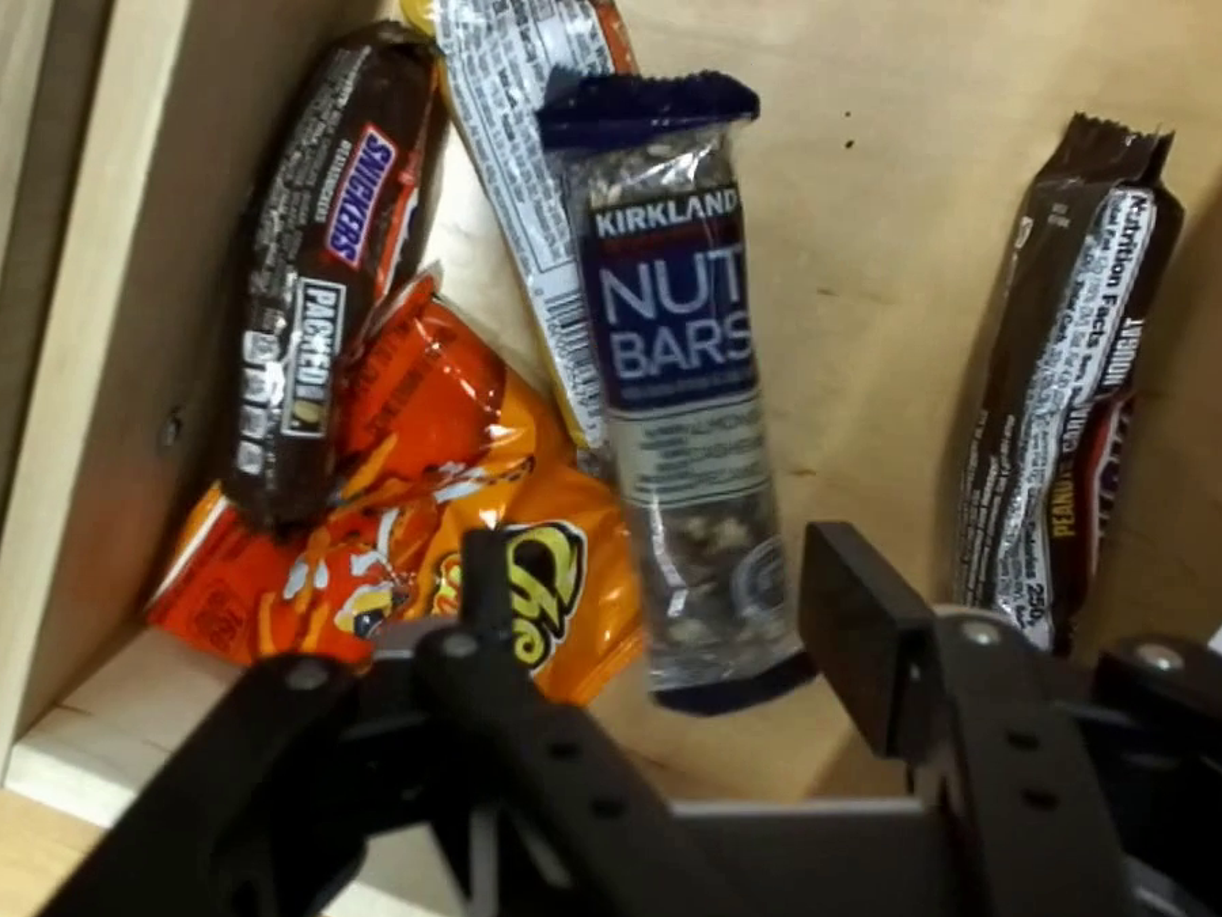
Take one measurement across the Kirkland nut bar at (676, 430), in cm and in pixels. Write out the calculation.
Physical span ≈ 13.8 cm
Edges: (643, 76), (704, 715)
Span in pixels = √((704 − 643)² + (715 − 76)²) = 642 px
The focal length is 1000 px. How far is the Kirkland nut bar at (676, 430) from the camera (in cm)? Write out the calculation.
Distance from the camera = focal length × physical span / span in pixels = 1000 × 13.8 / 642 = 21.5 cm
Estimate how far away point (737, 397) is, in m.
0.211
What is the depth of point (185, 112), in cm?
17.5
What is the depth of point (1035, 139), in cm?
22.7
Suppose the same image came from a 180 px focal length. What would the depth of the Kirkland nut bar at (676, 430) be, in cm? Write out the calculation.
Distance from the camera = focal length × physical span / span in pixels = 180 × 13.8 / 642 = 3.9 cm
